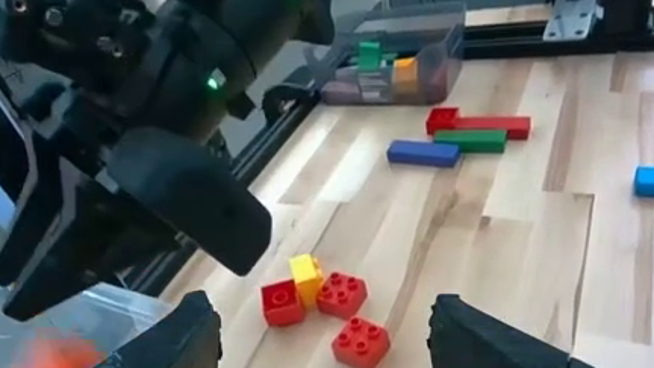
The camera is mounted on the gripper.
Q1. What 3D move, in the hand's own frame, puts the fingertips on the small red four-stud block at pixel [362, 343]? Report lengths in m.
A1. In the gripper's own frame, the offset from the fingertips to the small red four-stud block at pixel [362, 343] is 0.05 m right, 0.15 m down and 0.22 m forward.

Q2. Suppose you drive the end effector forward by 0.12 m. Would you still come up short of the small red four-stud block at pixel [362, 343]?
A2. yes

